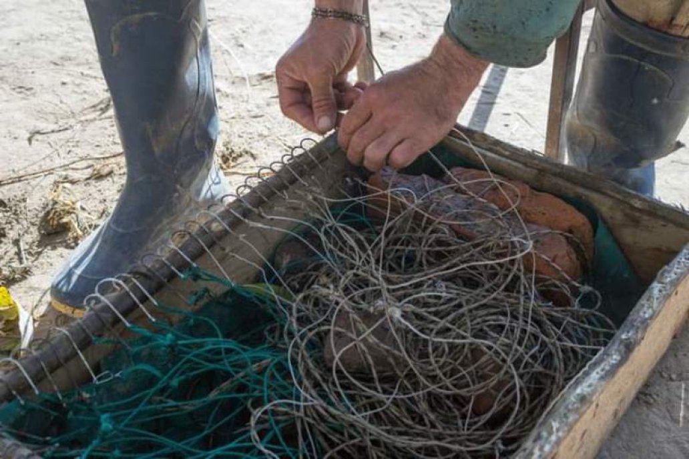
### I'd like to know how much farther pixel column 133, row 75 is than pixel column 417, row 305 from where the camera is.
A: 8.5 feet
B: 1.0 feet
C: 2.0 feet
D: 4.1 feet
B

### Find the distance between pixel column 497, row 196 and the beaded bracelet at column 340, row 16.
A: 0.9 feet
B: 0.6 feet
A

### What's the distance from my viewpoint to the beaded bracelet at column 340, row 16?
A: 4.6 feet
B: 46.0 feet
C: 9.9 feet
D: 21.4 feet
A

